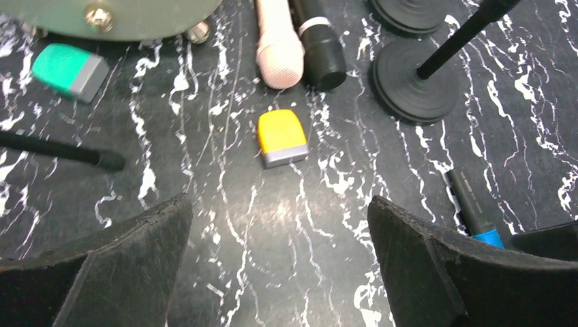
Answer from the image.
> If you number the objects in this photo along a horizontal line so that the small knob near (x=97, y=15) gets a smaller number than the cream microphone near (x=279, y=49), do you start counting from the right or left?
Left.
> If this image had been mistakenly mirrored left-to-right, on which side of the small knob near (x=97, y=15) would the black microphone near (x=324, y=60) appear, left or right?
Left.
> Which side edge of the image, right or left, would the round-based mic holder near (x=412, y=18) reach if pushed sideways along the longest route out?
Left.
